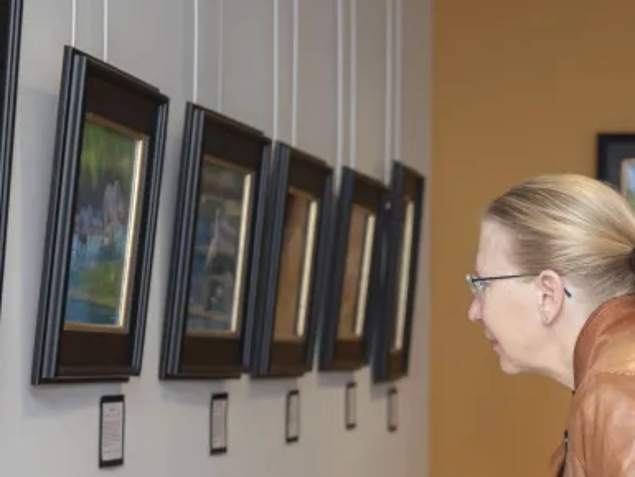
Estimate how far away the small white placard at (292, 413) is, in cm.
706.6
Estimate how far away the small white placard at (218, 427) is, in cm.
621.5
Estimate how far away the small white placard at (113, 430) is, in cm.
509.8
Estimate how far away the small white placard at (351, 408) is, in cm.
800.8
